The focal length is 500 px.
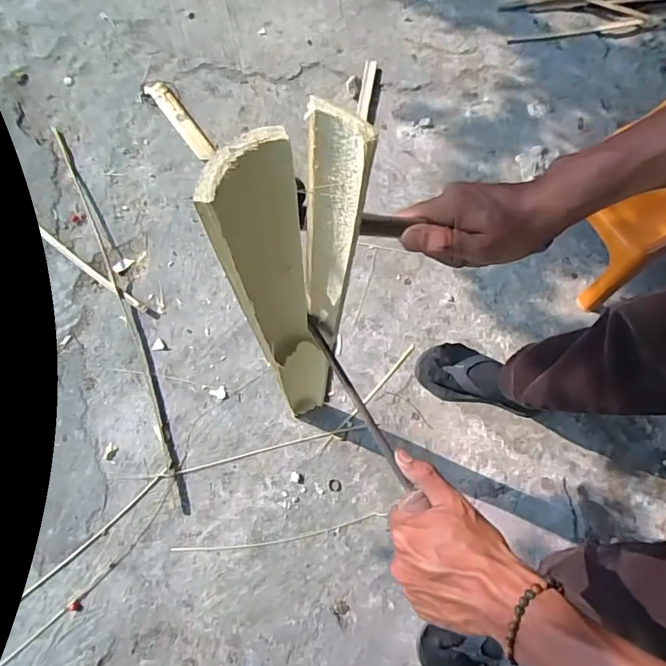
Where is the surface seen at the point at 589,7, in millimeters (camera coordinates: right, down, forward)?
(748, -949, 1461)

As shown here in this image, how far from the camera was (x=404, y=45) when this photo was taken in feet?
4.509

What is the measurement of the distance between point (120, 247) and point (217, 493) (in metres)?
0.608

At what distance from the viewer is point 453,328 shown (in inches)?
45.87

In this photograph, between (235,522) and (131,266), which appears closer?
(235,522)

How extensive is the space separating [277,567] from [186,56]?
1286 mm

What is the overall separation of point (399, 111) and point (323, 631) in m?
1.237

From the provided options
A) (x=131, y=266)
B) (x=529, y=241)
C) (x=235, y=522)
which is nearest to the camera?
(x=529, y=241)

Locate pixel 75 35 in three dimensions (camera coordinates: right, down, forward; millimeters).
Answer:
(-691, -799, 1347)

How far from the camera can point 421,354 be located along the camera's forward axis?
3.711ft

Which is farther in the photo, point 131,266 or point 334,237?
point 131,266

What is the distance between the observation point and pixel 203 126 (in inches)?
50.46

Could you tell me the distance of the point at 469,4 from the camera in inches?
57.07

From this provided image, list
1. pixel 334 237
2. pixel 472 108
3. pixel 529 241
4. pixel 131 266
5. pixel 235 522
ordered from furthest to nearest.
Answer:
pixel 472 108
pixel 131 266
pixel 235 522
pixel 529 241
pixel 334 237

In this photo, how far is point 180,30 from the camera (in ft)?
4.483

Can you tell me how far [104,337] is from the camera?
1.110 meters

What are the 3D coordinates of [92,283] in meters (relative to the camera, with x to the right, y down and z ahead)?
(-0.550, -0.113, 1.146)

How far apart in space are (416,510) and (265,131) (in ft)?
1.040

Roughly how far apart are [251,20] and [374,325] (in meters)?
0.927

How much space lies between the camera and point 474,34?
1.424 m

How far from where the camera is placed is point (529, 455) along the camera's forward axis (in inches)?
43.19

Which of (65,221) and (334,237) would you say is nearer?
(334,237)

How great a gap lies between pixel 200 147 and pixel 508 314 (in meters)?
0.851
